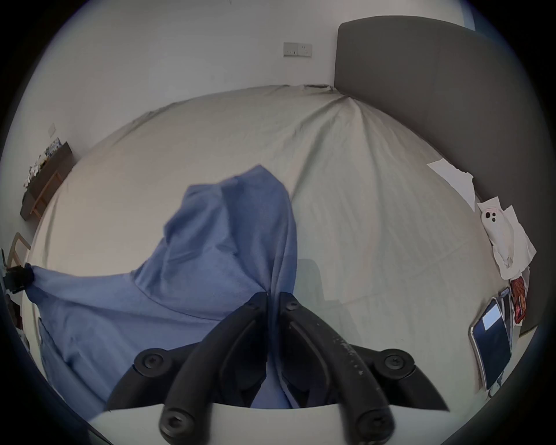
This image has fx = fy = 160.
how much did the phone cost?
i can't tell what it cost from a photo.

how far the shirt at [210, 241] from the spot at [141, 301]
Estimated: 10 cm.

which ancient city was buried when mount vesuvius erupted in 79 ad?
pompeii was buried, along with nearby towns like herculaneum.

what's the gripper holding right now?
a piece of blue fabric

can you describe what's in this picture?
a black gripper is holding some blue fabric over a large surface covered in a pale sheet, with a dark grey panel, some white items and a phone off to the right.

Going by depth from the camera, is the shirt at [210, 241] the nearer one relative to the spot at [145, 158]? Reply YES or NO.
YES

